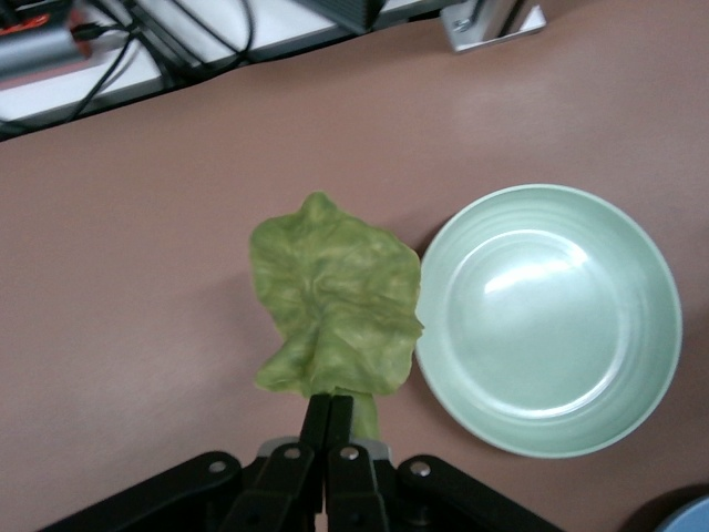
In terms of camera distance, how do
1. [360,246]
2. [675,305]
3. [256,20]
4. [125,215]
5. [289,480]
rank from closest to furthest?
[289,480] → [360,246] → [675,305] → [125,215] → [256,20]

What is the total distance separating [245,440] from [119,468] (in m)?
0.10

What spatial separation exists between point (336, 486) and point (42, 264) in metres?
0.34

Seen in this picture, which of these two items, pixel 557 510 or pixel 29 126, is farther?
pixel 29 126

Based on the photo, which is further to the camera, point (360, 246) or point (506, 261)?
point (506, 261)

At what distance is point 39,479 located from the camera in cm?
31.4

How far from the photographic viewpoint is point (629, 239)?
1.066 ft

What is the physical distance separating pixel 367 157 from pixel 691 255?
27.6cm

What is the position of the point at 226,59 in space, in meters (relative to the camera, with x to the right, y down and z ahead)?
(-0.112, -0.180, 0.362)

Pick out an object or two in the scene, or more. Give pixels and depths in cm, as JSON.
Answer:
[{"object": "empty mint plate", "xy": [547, 321], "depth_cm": 33.0}, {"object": "lettuce", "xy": [338, 299], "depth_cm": 17.1}]

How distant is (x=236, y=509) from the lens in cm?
8.8

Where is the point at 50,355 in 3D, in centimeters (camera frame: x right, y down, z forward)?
(-23.6, 6.5, 32.7)

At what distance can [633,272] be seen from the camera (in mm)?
327

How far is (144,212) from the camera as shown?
343mm

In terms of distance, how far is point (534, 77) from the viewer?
14.36 inches

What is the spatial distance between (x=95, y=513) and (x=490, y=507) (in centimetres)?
8.6

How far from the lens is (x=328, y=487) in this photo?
4.03 inches

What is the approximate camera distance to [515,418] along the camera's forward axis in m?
0.32
